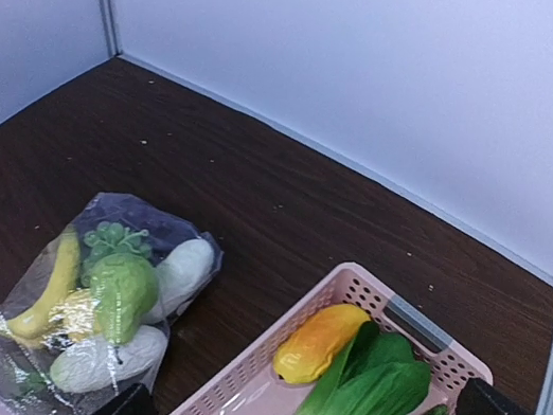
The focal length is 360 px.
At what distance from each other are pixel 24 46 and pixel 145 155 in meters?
0.464

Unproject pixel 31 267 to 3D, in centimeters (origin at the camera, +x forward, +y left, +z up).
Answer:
(41.6, 34.2, -8.0)

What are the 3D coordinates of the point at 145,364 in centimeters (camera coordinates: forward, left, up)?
(31.2, 13.0, -15.1)

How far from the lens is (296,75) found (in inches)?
22.97

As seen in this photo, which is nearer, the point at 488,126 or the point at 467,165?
the point at 488,126

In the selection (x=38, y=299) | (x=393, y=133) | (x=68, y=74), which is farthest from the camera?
(x=68, y=74)

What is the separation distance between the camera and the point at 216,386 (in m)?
0.290

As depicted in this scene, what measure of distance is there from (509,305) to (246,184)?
438 mm

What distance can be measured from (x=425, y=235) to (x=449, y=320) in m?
0.139

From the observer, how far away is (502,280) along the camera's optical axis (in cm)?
46.1

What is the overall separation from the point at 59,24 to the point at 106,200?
0.572 metres

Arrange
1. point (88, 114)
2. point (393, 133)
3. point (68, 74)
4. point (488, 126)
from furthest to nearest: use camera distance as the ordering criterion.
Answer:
point (68, 74) > point (88, 114) > point (393, 133) > point (488, 126)

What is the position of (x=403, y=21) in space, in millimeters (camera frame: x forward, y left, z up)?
(418, -166, 252)

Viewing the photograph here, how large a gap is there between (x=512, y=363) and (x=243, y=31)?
0.678 m

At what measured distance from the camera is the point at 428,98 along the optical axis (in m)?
0.465

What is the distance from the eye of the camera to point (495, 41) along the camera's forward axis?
357mm

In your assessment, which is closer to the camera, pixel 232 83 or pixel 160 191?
pixel 160 191

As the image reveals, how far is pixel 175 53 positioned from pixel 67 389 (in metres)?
0.685

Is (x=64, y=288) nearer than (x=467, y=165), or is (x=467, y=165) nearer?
(x=64, y=288)

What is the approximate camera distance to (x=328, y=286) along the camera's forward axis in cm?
36.5

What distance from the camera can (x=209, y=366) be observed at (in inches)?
14.57

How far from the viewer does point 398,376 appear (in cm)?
30.3

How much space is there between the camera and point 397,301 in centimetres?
34.5
